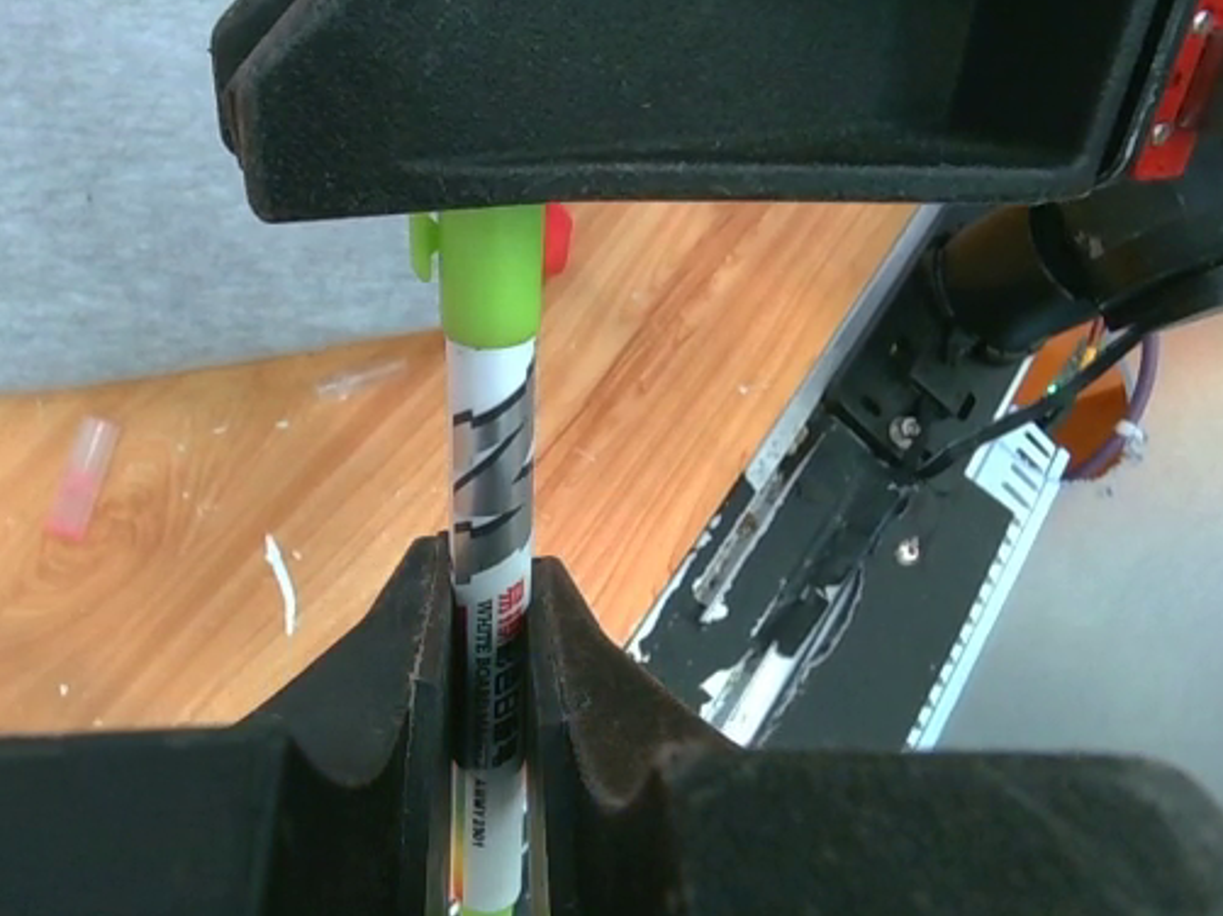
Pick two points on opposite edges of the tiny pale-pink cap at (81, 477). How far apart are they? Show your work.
Physical size ≈ 3.9 cm
Opposite edges: (62, 538), (101, 420)
Size in pixels = √((101 − 62)² + (538 − 420)²) = 124 px
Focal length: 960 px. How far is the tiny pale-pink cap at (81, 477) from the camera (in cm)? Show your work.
Depth = focal length × physical size / size in pixels = 960 × 3.9 / 124 = 30.2 cm
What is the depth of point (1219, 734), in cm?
42.8
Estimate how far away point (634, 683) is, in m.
0.092
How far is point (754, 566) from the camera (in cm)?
37.7
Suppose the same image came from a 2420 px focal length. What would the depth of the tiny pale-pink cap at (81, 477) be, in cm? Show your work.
Depth = focal length × physical size / size in pixels = 2420 × 3.9 / 124 = 76.1 cm
